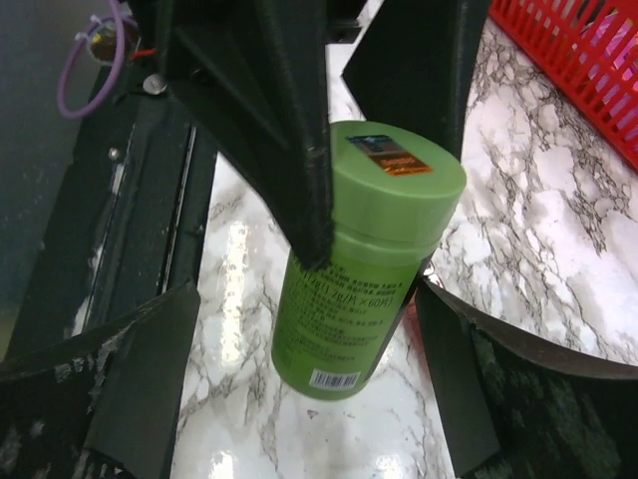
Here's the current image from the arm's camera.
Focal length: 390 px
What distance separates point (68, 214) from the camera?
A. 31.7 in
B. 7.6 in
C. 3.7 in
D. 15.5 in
D

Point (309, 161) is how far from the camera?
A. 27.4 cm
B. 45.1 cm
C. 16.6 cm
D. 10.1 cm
D

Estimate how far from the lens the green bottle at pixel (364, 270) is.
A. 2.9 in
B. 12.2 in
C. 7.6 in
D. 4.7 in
D

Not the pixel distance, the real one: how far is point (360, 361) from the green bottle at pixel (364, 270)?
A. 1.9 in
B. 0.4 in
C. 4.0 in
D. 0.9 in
A

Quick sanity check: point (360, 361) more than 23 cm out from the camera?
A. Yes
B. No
B

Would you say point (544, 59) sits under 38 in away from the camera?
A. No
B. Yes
B

